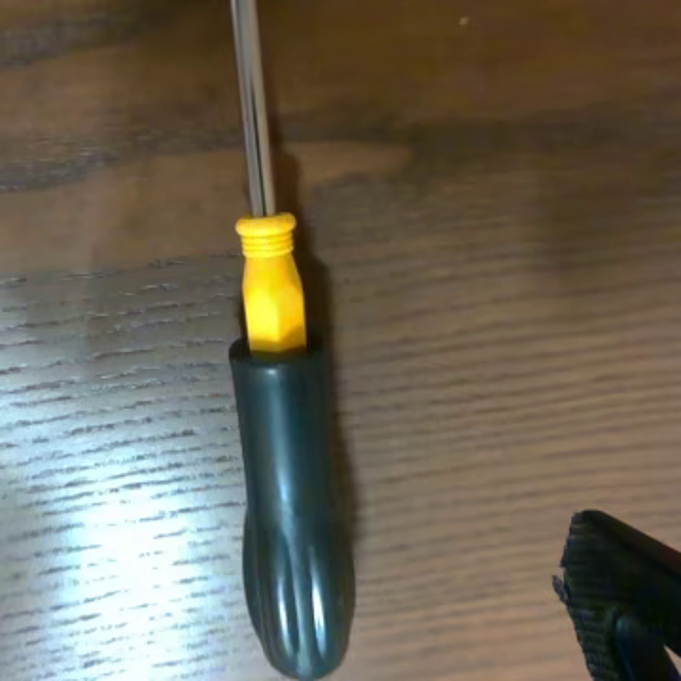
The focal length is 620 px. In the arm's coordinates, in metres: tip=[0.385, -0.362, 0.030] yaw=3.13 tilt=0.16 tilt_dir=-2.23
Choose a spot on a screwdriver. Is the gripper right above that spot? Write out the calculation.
Screwdriver: at (296, 530)
Where the gripper would land: (251, 485)
Offset right in the picture ≈ 0.009 m
Offset up in the picture ≈ -0.009 m
Picture right, in the arm's axes = (cos(yaw), sin(yaw)) = (cos(3.13), sin(3.13)) = (-1.000, 0.012)
Picture up, in the arm's axes = (-sin(yaw), cos(yaw)) = (-0.012, -1.000)
Move = offset right × picture right + offset up × picture up = 0.009 × (-1.000, 0.012) + (-0.009) × (-0.012, -1.000) = (-0.009, 0.009) m
Target = tip + move = (0.385, -0.362) + (-0.009, 0.009) = (0.376, -0.353) m
Length of the move = √((-0.009)² + 0.009²) = 0.013 m
Lined up (within 0.02 m)? 0.013 < 0.02, so yes
